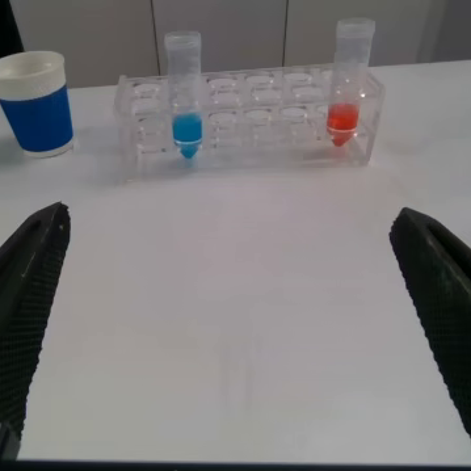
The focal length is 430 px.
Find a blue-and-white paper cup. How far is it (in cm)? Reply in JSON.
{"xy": [28, 79], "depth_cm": 39.5}
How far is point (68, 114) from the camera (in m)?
0.450
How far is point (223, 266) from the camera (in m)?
0.317
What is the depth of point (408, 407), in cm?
22.7
